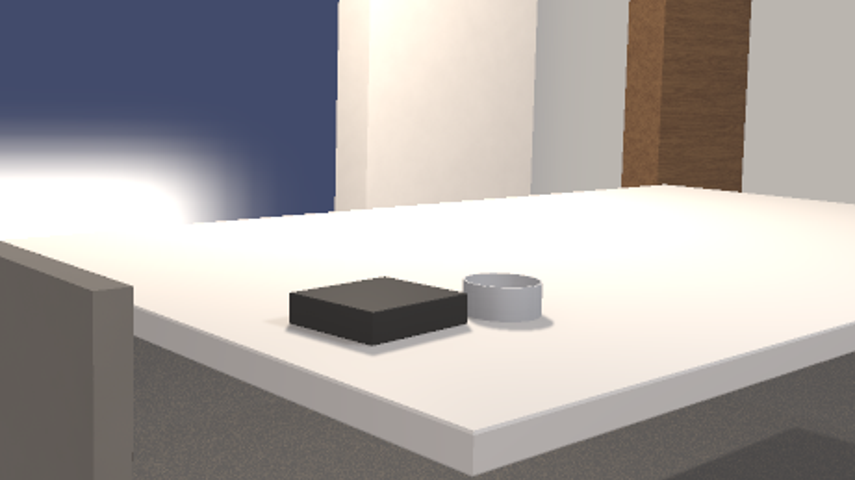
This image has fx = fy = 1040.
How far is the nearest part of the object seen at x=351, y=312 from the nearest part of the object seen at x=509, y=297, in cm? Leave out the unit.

2.3

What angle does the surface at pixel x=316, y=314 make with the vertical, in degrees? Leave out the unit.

0

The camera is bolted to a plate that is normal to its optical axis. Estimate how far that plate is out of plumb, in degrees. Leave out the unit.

9

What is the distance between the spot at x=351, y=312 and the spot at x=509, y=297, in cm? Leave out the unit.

16.4

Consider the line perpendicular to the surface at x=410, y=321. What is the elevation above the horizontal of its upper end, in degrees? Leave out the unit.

0

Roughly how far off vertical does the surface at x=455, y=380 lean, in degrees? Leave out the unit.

90

